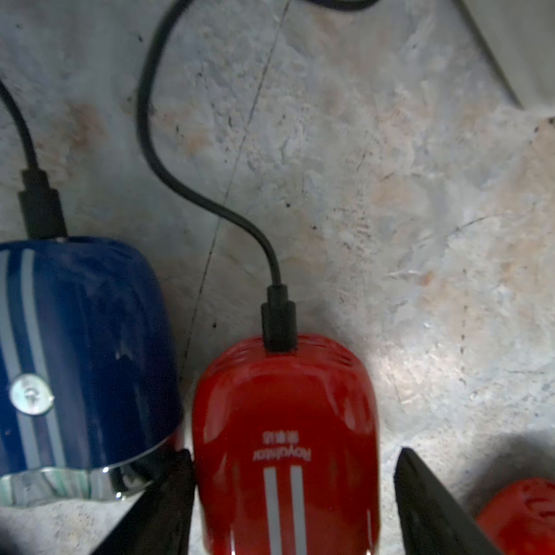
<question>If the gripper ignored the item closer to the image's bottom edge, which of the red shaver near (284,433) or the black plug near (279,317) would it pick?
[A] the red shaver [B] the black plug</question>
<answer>B</answer>
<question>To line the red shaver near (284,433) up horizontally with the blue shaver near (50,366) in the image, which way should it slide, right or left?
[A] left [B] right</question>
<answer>A</answer>
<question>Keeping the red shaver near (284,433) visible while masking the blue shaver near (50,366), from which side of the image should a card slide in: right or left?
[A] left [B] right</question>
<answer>A</answer>
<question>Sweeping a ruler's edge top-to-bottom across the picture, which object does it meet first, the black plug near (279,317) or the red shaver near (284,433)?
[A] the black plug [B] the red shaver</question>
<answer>A</answer>
